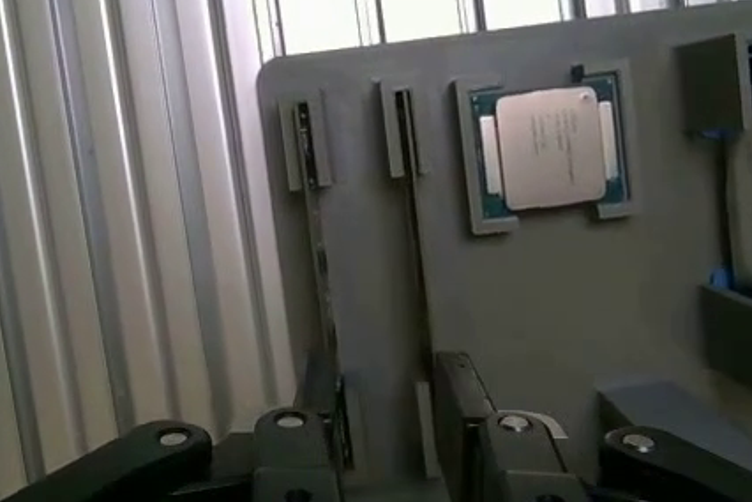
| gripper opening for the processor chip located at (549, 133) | 38 mm |
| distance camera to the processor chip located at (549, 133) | 253 mm |
